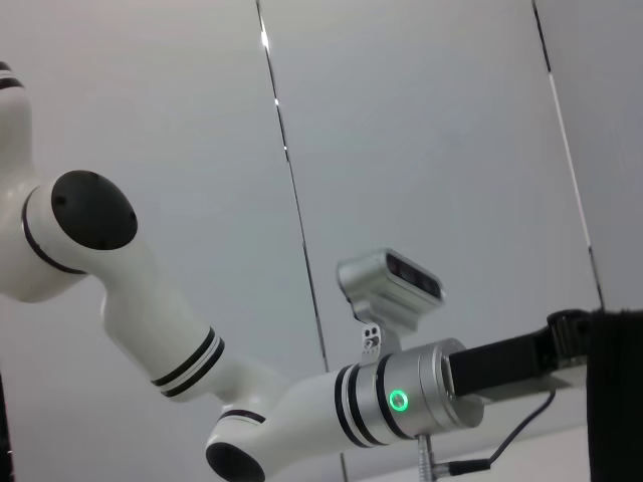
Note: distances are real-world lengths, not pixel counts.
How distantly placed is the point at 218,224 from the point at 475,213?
14.09 inches

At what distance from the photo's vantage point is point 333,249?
2.731ft

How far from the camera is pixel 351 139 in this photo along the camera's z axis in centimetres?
85.1

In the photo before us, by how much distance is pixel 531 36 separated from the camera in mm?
893

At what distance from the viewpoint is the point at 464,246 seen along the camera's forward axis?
0.852 metres

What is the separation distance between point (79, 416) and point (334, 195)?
17.06 inches

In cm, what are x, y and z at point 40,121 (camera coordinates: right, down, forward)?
(-37.7, -16.0, 80.6)

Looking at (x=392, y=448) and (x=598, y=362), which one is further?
(x=392, y=448)

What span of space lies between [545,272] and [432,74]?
32.2cm

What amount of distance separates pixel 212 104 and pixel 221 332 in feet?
1.019

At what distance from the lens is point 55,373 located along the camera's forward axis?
77.4cm

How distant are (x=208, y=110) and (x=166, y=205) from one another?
142 mm

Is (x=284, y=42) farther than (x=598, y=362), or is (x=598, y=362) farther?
(x=284, y=42)

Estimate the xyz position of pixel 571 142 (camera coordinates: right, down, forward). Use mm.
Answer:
(346, -143, 873)

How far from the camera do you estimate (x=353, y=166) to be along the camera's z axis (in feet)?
2.779

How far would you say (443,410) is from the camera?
40.3 cm

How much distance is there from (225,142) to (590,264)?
0.539 meters

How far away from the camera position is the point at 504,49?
88.7 cm

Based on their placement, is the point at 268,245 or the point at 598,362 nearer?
the point at 598,362

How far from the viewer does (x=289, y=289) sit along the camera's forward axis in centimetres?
82.1

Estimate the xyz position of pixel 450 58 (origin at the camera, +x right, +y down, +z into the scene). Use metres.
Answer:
(0.175, -0.264, 0.877)
